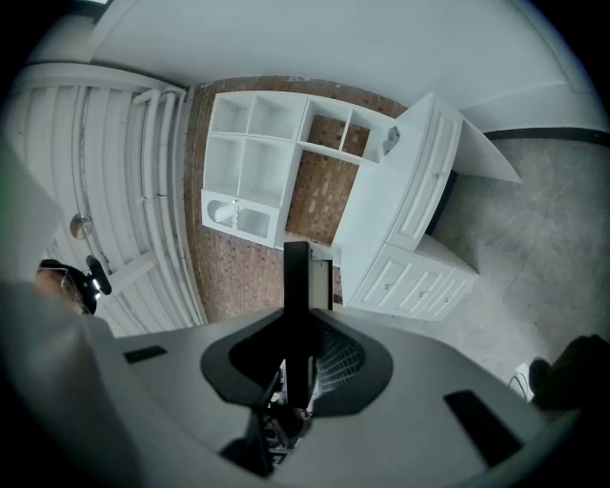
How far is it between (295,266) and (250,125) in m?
0.989

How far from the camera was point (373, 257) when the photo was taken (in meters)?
0.556

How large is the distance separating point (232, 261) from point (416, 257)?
1710 millimetres

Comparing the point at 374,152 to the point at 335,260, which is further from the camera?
the point at 335,260

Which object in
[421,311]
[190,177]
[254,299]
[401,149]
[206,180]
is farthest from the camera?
[254,299]

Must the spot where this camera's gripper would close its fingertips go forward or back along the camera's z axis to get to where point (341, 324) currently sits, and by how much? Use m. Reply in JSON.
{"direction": "back", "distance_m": 0.029}

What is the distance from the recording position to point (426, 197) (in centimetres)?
41.7

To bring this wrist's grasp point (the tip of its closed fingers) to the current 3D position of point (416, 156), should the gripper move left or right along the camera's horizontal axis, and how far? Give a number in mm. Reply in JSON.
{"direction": "right", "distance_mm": 383}

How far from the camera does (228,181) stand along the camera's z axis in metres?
1.057

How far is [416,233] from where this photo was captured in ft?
1.565

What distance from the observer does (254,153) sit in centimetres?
87.6

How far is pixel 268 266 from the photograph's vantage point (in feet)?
4.970

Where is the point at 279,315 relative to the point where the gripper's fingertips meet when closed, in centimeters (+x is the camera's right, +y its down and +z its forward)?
(-0.9, -0.3, -1.7)

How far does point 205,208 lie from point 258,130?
686mm

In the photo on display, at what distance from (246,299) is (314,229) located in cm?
144.3

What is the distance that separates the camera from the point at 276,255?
4.719 feet

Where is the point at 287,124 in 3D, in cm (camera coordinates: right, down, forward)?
(-11.7, -80.8, 83.8)

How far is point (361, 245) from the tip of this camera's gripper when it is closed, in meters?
0.677

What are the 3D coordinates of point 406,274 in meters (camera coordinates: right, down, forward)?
(0.455, 0.153, 0.555)

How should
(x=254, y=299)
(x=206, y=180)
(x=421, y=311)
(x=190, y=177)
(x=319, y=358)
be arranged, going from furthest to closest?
(x=254, y=299), (x=190, y=177), (x=206, y=180), (x=421, y=311), (x=319, y=358)

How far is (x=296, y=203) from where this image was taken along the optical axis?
3.766 feet

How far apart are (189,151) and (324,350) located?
6.047 ft

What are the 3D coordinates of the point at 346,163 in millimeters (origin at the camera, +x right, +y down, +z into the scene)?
(309, -566, 959)

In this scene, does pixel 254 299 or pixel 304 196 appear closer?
pixel 304 196

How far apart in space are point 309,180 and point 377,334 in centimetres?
111.7

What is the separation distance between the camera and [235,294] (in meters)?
1.857
